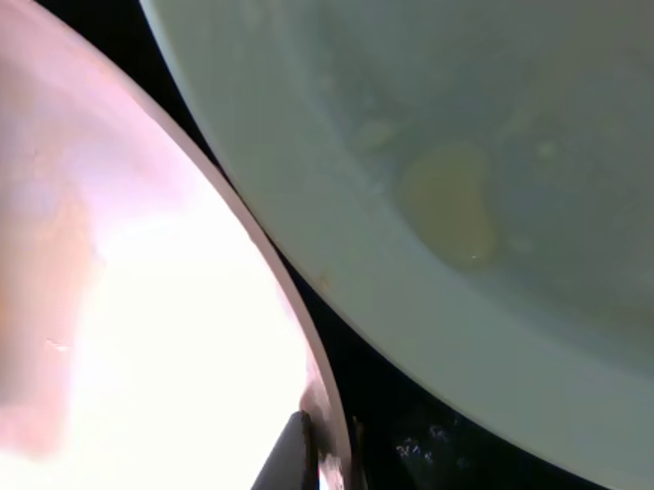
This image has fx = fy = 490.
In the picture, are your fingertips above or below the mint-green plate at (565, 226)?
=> below
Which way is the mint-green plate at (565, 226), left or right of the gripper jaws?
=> right
